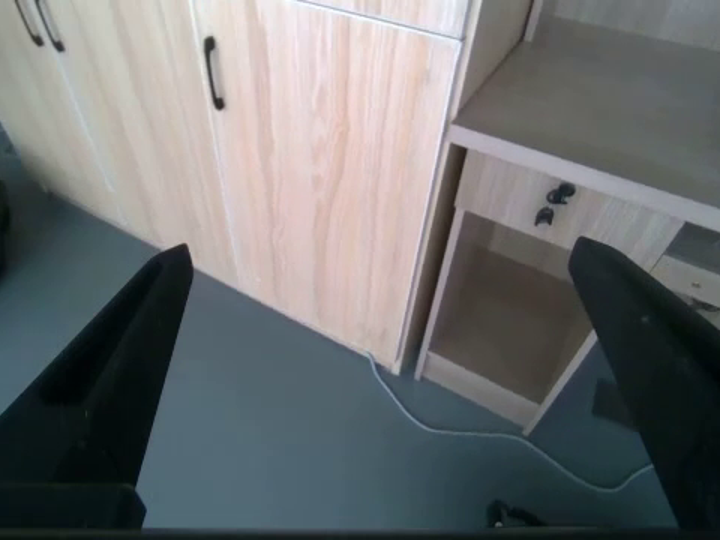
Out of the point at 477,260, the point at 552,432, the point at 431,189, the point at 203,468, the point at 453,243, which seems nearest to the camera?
the point at 431,189

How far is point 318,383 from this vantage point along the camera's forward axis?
106.0 centimetres

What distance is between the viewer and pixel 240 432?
38.42 inches

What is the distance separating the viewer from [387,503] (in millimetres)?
914

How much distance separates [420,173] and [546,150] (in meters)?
0.17

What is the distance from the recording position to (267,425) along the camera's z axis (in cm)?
99.0

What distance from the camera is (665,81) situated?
29.18 inches

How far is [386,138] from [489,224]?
315mm

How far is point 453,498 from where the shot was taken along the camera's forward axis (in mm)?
930

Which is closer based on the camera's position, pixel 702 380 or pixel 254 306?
pixel 702 380

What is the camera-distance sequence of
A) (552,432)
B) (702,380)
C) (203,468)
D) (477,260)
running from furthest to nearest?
(477,260) > (552,432) > (203,468) > (702,380)

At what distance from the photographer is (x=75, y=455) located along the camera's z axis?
0.242 ft

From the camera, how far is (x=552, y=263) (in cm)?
113.7

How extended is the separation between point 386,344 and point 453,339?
14.7 centimetres

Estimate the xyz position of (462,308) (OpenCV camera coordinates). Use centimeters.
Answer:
(22.4, 8.6, 108.6)

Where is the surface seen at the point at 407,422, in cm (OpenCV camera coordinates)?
(9.7, 31.9, 102.1)

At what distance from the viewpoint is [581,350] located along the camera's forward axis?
0.81 meters

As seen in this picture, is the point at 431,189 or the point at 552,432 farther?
the point at 552,432

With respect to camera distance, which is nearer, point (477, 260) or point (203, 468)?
point (203, 468)

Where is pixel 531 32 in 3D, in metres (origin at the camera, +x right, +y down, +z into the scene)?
(0.271, -0.377, 0.799)

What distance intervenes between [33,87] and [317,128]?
0.71 meters

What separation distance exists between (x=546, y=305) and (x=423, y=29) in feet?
2.36

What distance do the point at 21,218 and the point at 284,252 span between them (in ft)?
2.77
